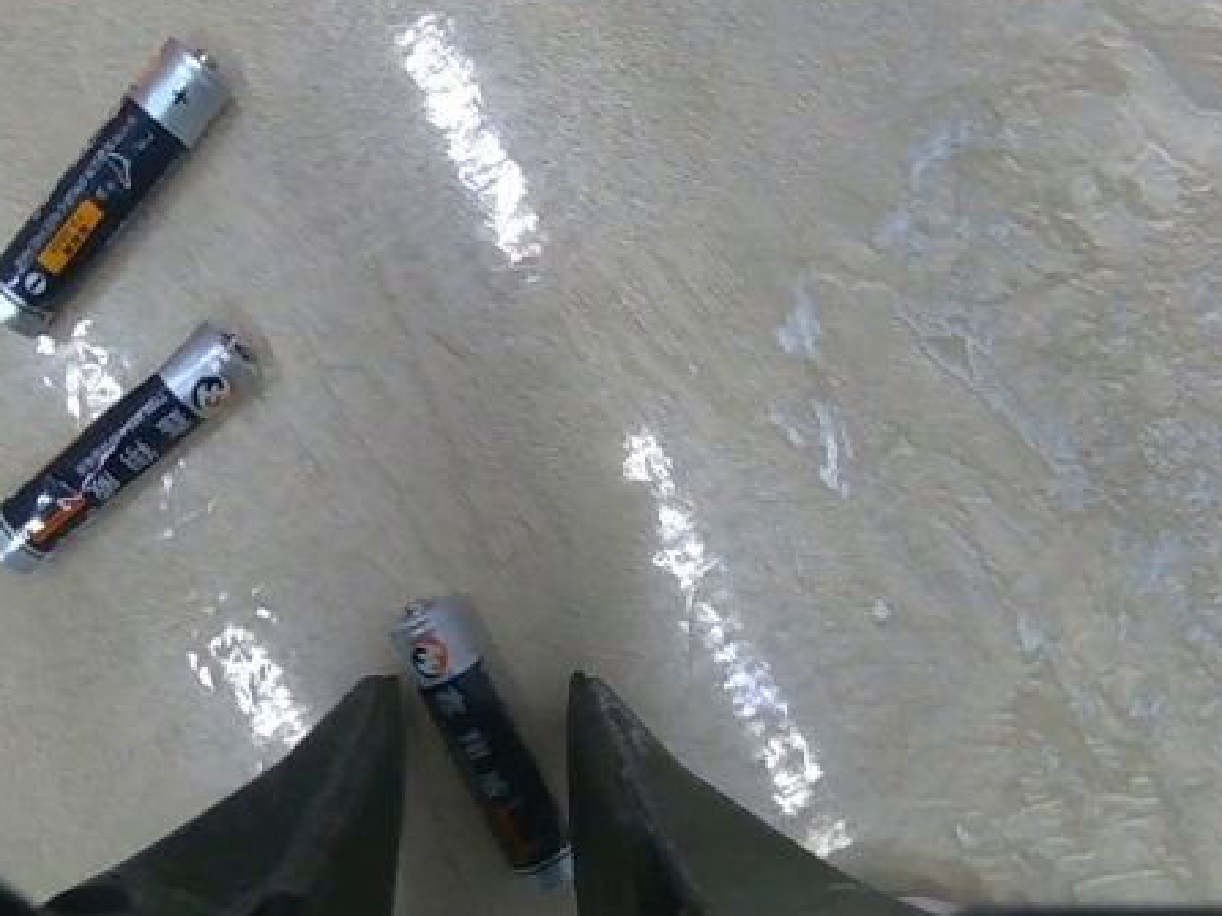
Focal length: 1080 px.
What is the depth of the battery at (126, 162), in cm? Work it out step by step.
Real size ≈ 4.3 cm
Opposite edges: (2, 321), (208, 59)
Size in the image = √((208 − 2)² + (321 − 59)²) = 333 px
Distance = focal length × real size ÷ size in the image = 1080 × 4.3 ÷ 333 = 13.9 cm
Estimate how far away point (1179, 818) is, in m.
0.153
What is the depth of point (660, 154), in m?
0.142
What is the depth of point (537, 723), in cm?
15.3
